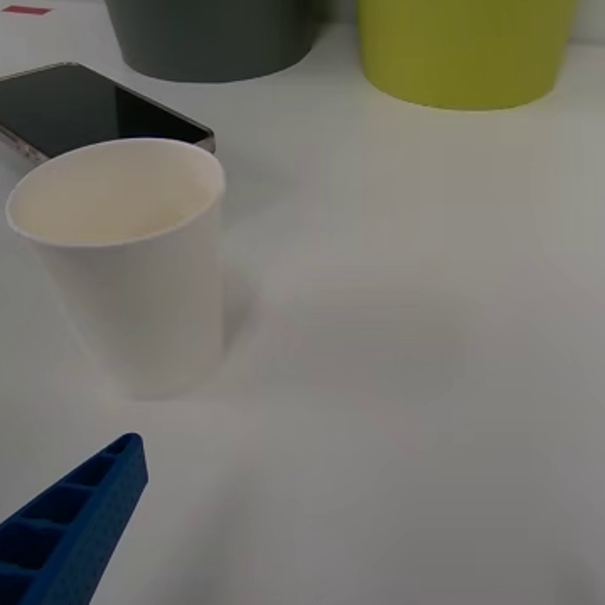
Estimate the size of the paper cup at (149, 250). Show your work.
Physical size ~ 9.6 cm
Edges: (86, 148), (216, 358)
Size in the image = sqrt((216 - 86)**2 + (358 - 148)**2) = 247 px
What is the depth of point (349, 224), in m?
0.360
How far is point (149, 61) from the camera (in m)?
0.508
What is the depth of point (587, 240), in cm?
35.6
